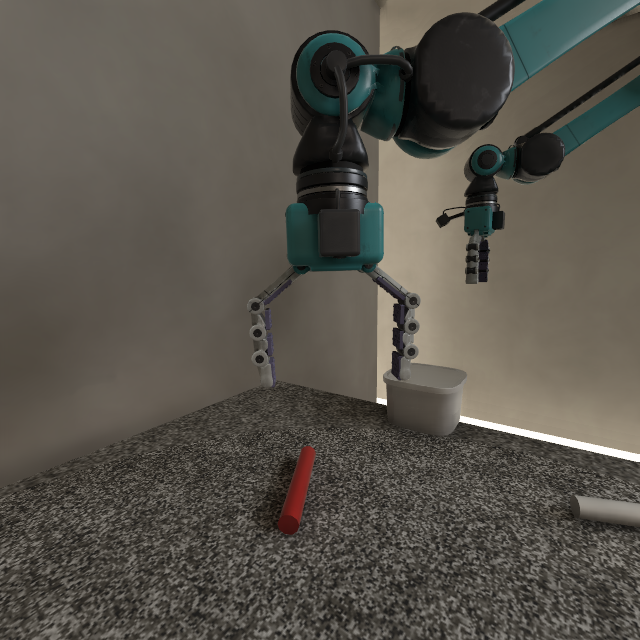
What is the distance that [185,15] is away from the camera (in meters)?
0.815

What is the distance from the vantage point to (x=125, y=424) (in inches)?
29.94

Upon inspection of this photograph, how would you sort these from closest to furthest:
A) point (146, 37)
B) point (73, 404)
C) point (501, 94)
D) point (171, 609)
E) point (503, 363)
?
point (171, 609)
point (501, 94)
point (73, 404)
point (146, 37)
point (503, 363)

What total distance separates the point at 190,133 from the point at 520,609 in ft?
3.383

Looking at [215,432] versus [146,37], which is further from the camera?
[146,37]

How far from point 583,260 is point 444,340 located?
0.945 m

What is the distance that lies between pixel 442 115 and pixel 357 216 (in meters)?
0.103

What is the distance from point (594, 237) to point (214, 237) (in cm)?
211.3

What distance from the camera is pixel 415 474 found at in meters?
0.385

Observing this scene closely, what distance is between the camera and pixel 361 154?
26.8cm

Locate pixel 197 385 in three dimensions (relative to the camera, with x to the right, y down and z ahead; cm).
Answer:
(-33.8, 18.1, 91.3)

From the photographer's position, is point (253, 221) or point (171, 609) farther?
point (253, 221)

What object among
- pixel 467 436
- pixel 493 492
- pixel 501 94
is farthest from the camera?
pixel 467 436

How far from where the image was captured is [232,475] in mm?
388

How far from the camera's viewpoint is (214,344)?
950mm

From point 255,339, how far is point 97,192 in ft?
2.054

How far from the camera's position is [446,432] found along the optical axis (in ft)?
1.550

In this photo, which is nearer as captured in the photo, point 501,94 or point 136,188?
point 501,94

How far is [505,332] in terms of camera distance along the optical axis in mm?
2204

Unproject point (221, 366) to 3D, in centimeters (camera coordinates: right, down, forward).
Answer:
(-29.1, 13.7, 97.6)

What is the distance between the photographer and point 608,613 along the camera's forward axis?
22.6 centimetres

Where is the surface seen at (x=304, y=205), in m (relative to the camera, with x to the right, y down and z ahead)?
(-0.013, -0.094, 0.272)

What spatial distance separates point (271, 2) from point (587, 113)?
0.982 metres
